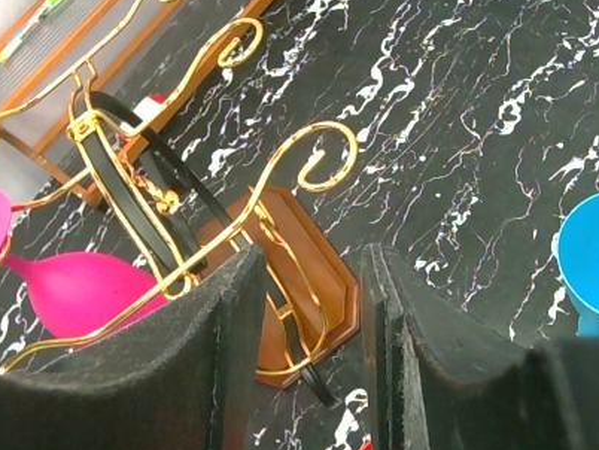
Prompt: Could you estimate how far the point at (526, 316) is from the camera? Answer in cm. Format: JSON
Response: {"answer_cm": 48.8}

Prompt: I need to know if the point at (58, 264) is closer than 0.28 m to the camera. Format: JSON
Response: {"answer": false}

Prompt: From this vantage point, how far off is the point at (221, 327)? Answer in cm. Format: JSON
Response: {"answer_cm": 10.4}

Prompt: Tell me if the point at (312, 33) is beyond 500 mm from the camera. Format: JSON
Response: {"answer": true}

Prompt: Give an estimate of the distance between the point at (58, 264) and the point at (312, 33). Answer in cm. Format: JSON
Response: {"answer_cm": 45.6}

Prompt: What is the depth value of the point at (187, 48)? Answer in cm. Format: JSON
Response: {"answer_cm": 85.1}

